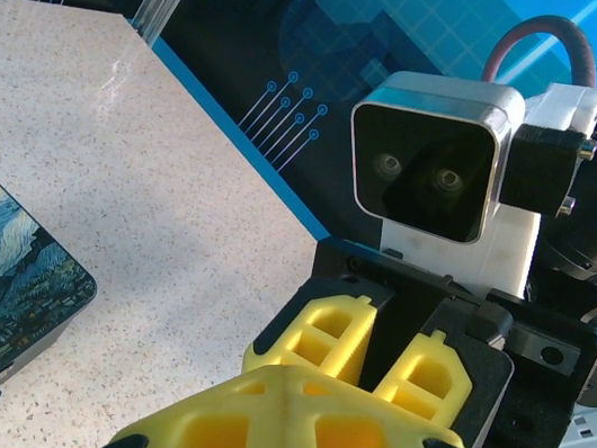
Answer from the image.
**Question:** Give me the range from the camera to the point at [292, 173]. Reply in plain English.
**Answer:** It's roughly 77.6 cm from the lens.

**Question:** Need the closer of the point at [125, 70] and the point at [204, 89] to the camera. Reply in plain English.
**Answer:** The point at [125, 70], by the look of it.

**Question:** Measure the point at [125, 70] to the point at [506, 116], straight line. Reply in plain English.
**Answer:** Somewhere around 64.7 cm.

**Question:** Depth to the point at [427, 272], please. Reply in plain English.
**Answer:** Close to 15.7 cm.

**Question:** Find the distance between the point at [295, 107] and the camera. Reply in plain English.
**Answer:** Around 74.0 cm.

